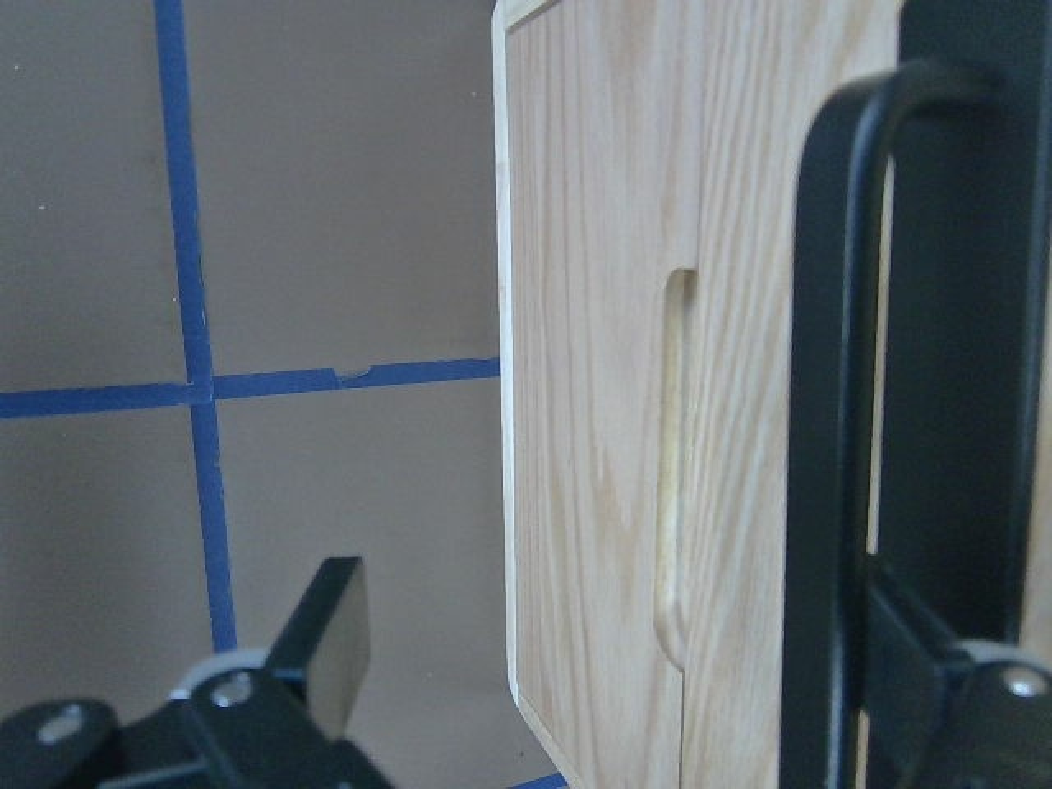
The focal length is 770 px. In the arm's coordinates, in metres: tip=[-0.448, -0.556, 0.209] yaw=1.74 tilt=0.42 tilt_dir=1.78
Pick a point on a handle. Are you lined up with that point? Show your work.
Handle: pixel (839, 413)
Where the gripper would land: (385, 401)
Offset right in the image ≈ 0.025 m
Offset up in the image ≈ 0.040 m
Image right, in the arm's axes = (cos(yaw), sin(yaw)) = (cos(1.74), sin(1.74)) = (-0.168, 0.986)
Image up, in the arm's axes = (-sin(yaw), cos(yaw)) = (-0.986, -0.168)
Move = offset right × image right + offset up × image up = 0.025 × (-0.168, 0.986) + 0.040 × (-0.986, -0.168) = (-0.044, 0.018) m
Target = tip + move = (-0.448, -0.556) + (-0.044, 0.018) = (-0.492, -0.538) m
Length of the move = √((-0.044)² + 0.018²) = 0.048 m
Lined up (within 0.02 m)? 0.048 ≥ 0.02, so no
